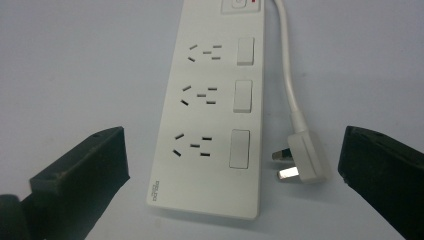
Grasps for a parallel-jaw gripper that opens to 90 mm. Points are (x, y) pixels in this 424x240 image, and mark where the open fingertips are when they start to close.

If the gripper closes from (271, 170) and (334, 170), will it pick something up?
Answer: Yes

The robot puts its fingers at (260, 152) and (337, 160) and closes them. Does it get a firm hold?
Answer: Yes

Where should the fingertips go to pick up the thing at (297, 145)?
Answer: [[275, 164], [326, 158]]

